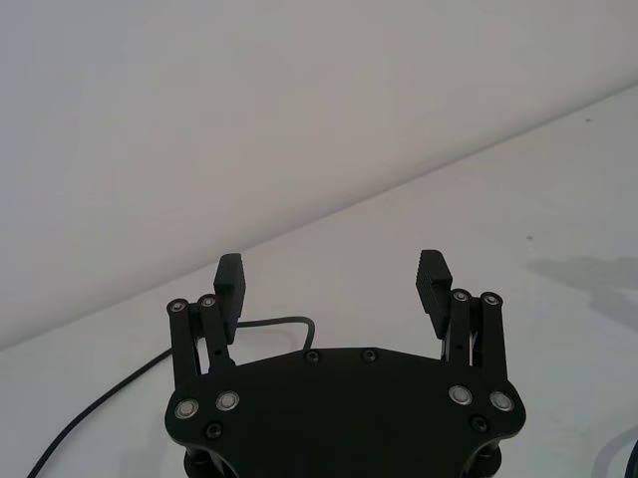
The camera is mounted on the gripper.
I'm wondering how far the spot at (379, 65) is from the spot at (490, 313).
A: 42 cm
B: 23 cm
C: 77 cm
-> A
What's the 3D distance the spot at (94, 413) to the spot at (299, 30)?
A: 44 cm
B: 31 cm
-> A
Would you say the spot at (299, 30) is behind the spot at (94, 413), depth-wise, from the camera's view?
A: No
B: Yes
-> B
